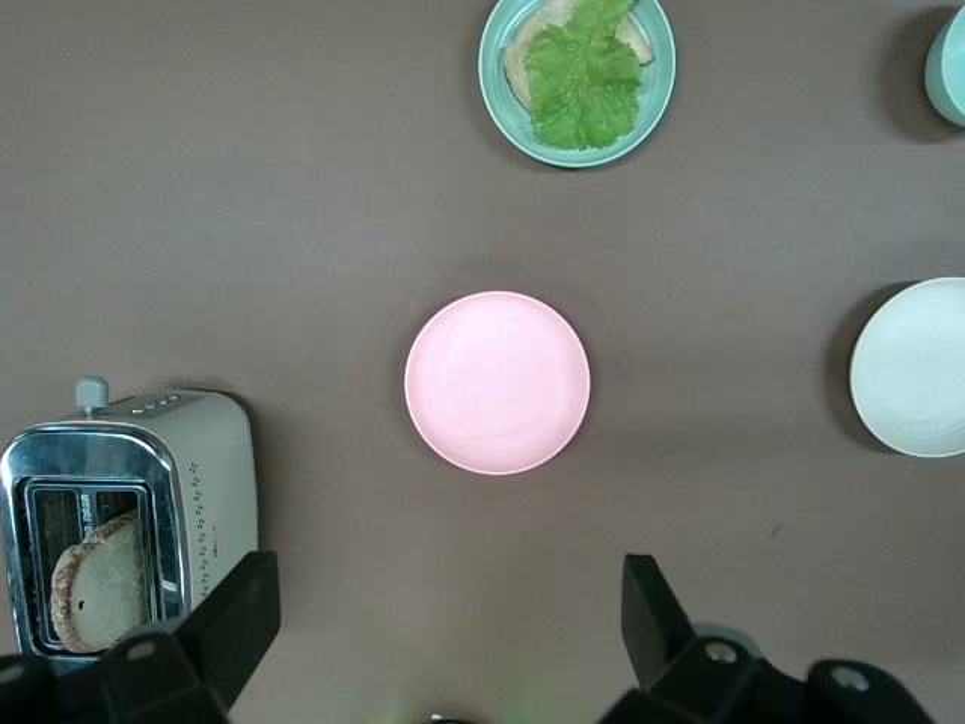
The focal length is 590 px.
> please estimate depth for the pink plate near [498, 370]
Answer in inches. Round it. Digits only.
26
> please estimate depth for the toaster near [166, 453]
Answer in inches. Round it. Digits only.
19
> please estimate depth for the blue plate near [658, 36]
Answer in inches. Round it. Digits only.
23
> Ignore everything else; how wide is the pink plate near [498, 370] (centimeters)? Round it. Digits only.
20
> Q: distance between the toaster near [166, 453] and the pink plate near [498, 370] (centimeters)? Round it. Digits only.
33
